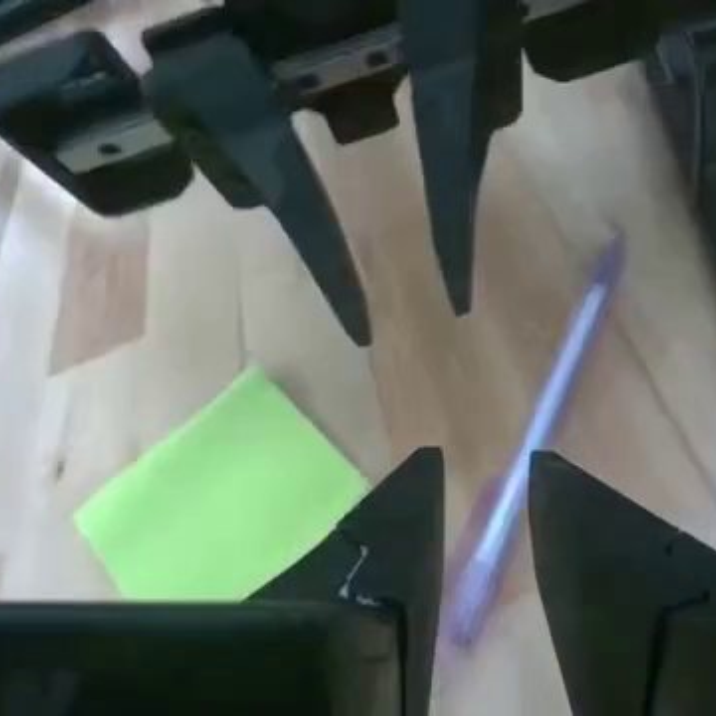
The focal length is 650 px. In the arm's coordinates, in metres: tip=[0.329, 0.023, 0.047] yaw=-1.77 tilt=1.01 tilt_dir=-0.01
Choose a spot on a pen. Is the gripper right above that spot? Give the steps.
Pen: at (553, 406)
Spot straight below the gripper: (545, 587)
Error right in the image ≈ 0.007 m
Error up in the image ≈ 0.050 m
Image right, in the arm's axes = (cos(yaw), sin(yaw)) = (cos(-1.77), sin(-1.77)) = (-0.198, -0.980)
Image up, in the arm's axes = (-sin(yaw), cos(yaw)) = (0.980, -0.198)
Move = error right × image right + error up × image up = 0.007 × (-0.198, -0.980) + 0.050 × (0.980, -0.198) = (0.048, -0.017) m
Target = tip + move = (0.329, 0.023) + (0.048, -0.017) = (0.377, 0.006) m
Length of the move = √(0.048² + (-0.017)²) = 0.051 m
Lined up (within 0.02 m)? 0.051 ≥ 0.02, so no
